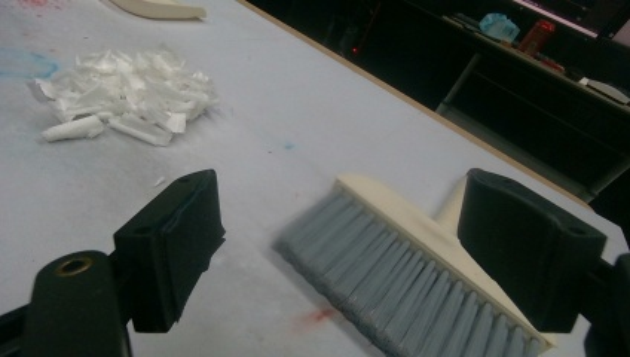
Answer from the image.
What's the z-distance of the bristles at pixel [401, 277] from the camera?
0.189 meters
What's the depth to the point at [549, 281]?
0.069 meters
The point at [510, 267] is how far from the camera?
0.080 meters
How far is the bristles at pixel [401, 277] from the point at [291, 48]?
0.399 meters
